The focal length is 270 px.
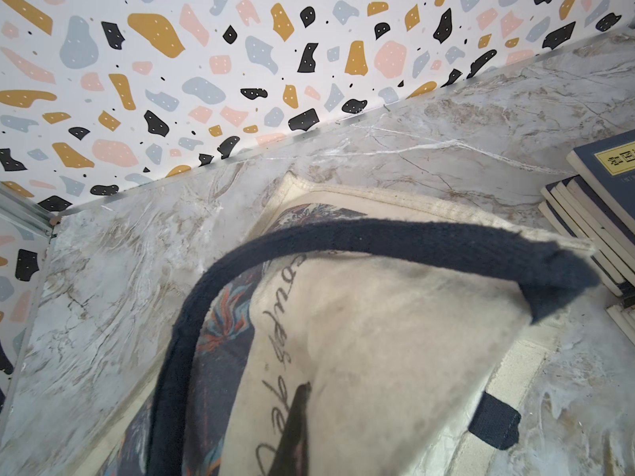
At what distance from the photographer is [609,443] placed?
0.234m

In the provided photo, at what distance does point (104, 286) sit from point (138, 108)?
0.852 ft

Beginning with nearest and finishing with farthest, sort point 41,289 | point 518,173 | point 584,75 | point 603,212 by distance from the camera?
1. point 603,212
2. point 518,173
3. point 41,289
4. point 584,75

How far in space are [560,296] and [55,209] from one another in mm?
718

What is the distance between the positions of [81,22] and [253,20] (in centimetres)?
20.6

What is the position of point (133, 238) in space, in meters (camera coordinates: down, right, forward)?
(0.001, -0.300, 0.439)

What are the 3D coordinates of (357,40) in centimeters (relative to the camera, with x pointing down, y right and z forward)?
(-29.2, 6.3, 43.4)

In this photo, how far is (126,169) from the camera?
49.2cm

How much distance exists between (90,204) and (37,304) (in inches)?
7.34

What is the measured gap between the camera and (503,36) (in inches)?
19.19

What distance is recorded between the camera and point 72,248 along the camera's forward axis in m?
0.449

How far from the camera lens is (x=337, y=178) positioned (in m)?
0.435

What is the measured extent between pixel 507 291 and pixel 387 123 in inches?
17.65

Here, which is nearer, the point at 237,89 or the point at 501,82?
the point at 237,89

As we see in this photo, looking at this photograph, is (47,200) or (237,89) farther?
(47,200)

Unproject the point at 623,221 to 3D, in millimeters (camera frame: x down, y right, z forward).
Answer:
(-16, 315, 275)

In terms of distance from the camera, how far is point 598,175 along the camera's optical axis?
293mm

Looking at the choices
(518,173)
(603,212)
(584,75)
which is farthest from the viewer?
(584,75)

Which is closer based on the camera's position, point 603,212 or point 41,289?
point 603,212

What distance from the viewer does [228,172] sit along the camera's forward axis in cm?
47.9

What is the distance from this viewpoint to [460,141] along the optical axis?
43.3 cm

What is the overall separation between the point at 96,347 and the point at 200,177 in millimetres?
284

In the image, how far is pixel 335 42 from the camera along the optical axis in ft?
1.407
